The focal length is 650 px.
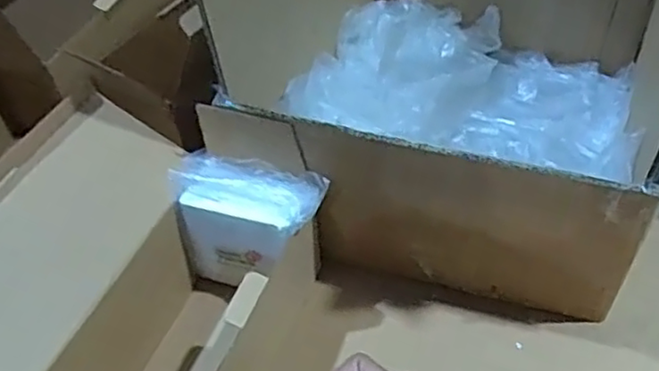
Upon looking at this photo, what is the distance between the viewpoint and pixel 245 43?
472 mm

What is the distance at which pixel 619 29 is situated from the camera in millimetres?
628

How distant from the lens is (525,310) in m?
0.497

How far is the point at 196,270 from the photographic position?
520mm

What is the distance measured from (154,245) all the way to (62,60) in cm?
23.9

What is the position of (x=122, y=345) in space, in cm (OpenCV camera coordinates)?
(-13.5, 10.7, 44.5)

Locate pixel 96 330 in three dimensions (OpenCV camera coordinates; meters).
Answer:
(-0.143, 0.091, 0.421)

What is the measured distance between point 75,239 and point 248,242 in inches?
4.84

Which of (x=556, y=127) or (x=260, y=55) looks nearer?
(x=260, y=55)

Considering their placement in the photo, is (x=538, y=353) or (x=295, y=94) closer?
(x=538, y=353)

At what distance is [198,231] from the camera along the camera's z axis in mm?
491

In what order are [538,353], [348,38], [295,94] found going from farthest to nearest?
[348,38]
[295,94]
[538,353]

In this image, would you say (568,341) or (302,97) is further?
(302,97)

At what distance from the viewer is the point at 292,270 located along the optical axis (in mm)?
528

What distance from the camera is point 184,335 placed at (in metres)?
0.502

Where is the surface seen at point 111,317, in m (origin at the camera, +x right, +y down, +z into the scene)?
(-0.137, 0.085, 0.429)

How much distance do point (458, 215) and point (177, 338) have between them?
0.754 feet

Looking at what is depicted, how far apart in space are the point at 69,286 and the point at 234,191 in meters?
0.139

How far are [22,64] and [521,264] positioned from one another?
0.497m

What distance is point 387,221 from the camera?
1.524 feet

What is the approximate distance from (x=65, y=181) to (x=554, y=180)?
33.1cm

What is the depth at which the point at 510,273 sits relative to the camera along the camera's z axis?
0.482 meters

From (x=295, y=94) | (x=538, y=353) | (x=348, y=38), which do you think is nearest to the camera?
(x=538, y=353)
